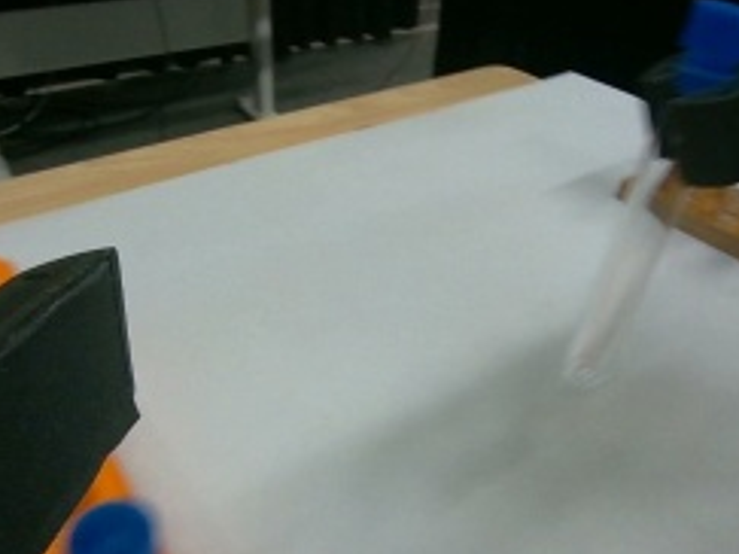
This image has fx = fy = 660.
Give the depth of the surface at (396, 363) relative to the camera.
13.1 inches
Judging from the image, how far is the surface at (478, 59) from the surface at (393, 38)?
52.0 inches
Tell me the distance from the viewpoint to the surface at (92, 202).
17.3 inches
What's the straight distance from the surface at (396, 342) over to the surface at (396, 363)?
0.6 inches
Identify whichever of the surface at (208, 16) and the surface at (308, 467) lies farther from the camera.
The surface at (208, 16)
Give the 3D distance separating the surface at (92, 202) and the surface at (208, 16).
60.2 inches
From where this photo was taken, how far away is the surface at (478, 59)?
60.1 inches
